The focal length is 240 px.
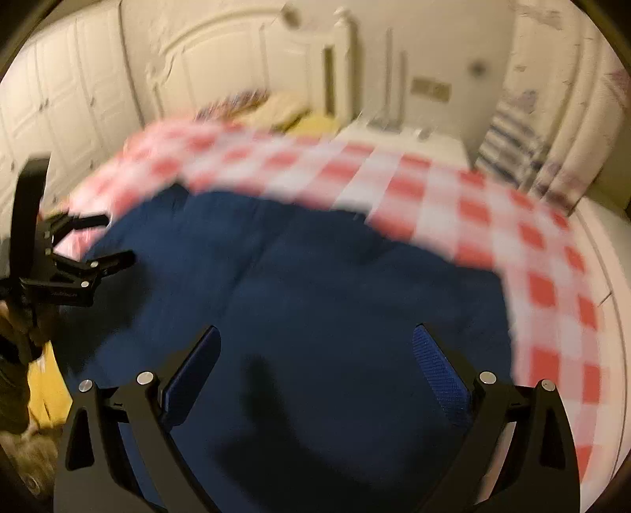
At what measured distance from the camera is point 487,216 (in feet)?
0.998

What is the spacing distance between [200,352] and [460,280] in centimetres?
21.8

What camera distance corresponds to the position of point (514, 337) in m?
0.183

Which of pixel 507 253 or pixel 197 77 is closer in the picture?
pixel 507 253

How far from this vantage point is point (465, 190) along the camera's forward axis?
349mm

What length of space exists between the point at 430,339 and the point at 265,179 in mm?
368

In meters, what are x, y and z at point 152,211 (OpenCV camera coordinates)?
(-0.227, -0.068, 0.279)

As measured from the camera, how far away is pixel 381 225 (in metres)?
0.301

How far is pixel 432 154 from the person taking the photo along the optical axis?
74.3 centimetres

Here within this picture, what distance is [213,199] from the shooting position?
0.826 feet

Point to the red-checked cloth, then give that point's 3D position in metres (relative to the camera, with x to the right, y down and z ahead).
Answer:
[454,205], at (0.211, -0.083, 0.321)

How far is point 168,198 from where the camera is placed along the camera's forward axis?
29.8 centimetres

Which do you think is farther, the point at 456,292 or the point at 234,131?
the point at 234,131

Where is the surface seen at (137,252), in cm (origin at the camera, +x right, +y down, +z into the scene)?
(-19.9, -0.8, 21.9)

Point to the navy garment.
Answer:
(316, 284)

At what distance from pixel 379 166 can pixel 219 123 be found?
44.1 centimetres

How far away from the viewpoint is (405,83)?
80.2 centimetres

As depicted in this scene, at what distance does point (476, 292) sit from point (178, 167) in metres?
0.557

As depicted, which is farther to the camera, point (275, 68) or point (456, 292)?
point (275, 68)
